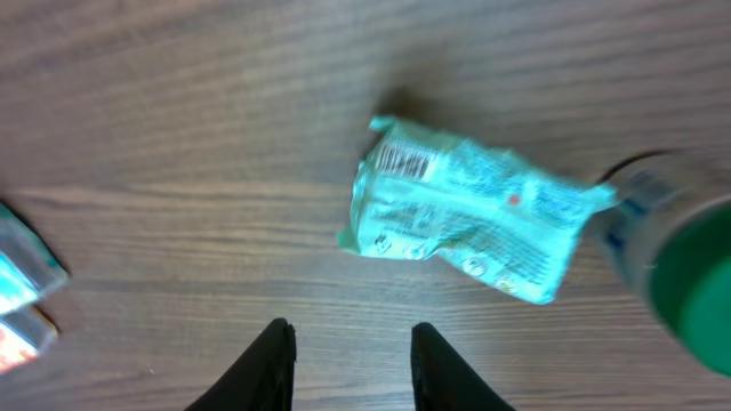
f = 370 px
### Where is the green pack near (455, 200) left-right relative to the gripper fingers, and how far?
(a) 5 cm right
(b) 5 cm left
(a) 5 cm right

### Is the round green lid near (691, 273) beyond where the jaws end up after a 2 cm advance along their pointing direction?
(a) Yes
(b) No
(a) Yes

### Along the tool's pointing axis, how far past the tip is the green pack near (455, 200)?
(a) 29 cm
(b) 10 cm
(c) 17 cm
(b) 10 cm

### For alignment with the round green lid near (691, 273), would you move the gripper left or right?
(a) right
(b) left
(a) right

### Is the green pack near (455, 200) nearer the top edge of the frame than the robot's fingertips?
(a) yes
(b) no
(a) yes

